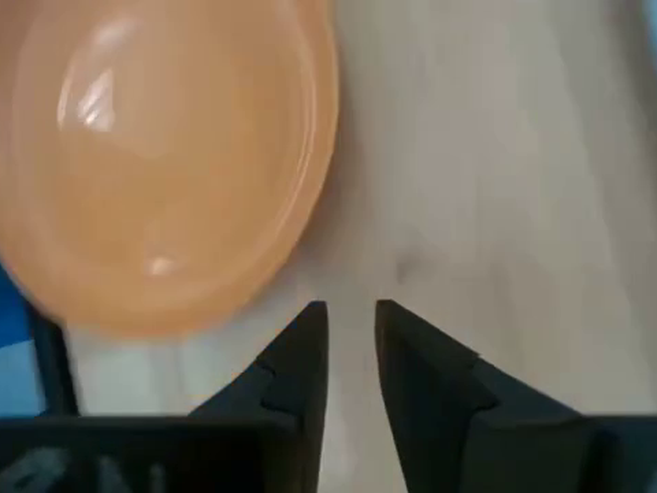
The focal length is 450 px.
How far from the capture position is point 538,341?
204 mm

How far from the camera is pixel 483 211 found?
0.209m

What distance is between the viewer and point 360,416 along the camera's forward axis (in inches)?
9.26

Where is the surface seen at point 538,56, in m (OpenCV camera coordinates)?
(0.093, -0.084, 0.199)

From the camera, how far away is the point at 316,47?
0.711 feet

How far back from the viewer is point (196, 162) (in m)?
0.263

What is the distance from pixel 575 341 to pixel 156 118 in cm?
25.8

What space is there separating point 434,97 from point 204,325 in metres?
0.165

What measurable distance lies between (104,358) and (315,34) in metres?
0.245

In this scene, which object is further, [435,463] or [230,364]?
[230,364]

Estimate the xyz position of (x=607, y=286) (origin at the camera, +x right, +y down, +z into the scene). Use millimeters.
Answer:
(119, 17, 193)

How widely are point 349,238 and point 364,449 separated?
11.2 cm

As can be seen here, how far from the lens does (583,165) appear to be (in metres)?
0.195

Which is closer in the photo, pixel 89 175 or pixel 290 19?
pixel 290 19

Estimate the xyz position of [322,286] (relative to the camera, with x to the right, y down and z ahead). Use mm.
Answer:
(-4, 22, 239)

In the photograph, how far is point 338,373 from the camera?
23.8 cm

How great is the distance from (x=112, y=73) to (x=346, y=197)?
0.591ft

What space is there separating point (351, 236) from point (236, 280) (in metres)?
0.069

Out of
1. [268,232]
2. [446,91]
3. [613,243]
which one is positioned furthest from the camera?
[268,232]

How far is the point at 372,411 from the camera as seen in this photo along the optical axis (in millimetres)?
233

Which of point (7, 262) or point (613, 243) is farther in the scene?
point (7, 262)

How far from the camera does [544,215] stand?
201mm

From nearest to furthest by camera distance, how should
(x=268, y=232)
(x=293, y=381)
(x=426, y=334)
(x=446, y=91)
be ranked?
(x=293, y=381) → (x=426, y=334) → (x=446, y=91) → (x=268, y=232)
